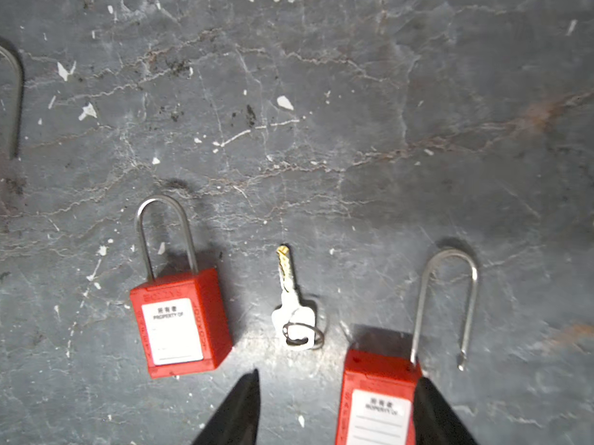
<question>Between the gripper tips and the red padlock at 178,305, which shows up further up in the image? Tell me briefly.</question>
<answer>The red padlock at 178,305 is further up in the image.</answer>
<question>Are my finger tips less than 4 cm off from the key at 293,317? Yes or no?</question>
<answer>no</answer>
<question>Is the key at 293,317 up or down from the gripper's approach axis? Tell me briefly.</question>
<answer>The gripper should go down.</answer>
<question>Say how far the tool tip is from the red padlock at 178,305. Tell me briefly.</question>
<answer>My estimate: 10.2 cm.</answer>
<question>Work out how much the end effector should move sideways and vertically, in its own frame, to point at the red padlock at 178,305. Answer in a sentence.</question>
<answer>Move the gripper 7.6 cm to the left and 2.7 cm down.</answer>
